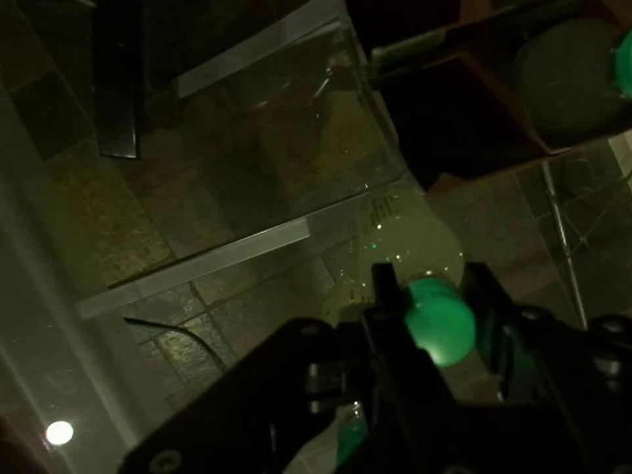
Depth check: which is nearer the camera, the spot at (48, 355) or the spot at (139, 228)? the spot at (48, 355)
Depth estimate for the spot at (550, 237), please. around 41.6 in
Distance from the spot at (299, 250) to the spot at (608, 293)? around 28.4 in
Depth estimate for the spot at (203, 148), please. around 42.2 in
Guess how far the spot at (566, 287) is from the lens. around 42.6 in
